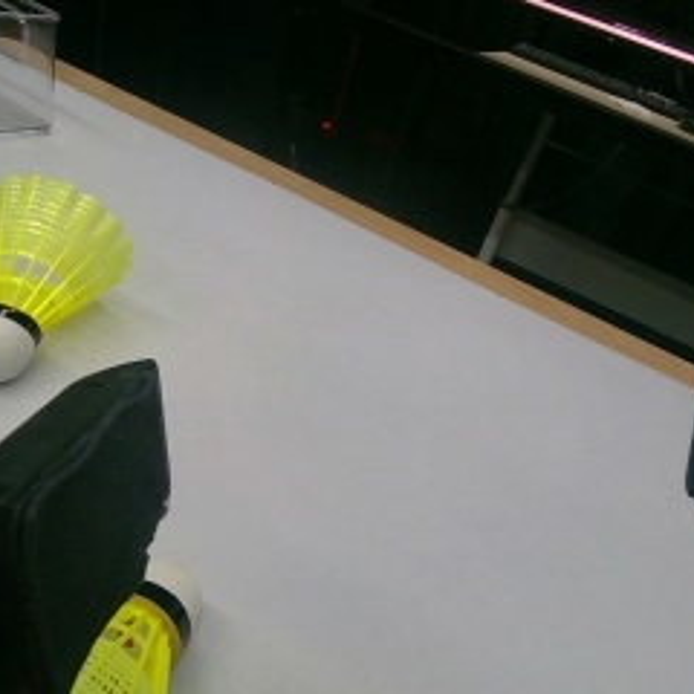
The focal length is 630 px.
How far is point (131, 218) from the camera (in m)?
0.382
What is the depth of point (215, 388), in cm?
27.8
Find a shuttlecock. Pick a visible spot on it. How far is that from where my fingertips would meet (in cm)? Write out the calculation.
Where the fingertips would meet: pixel (424, 395), depth: about 11.2 cm
Shuttlecock: pixel (53, 258), depth: about 25.3 cm
Ahead = object depth - fingertip depth = 25.3 - 11.2 = 14.1 cm
Right of the fingertips: about -13.9 cm
Down from the fingertips: about -4.5 cm
Total distance = sqrt(ahead^2 + right^2 + down^2) = sqrt(14.1^2 + (-13.9)^2 + (-4.5)^2) = 20.3 cm
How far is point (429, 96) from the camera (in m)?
1.696
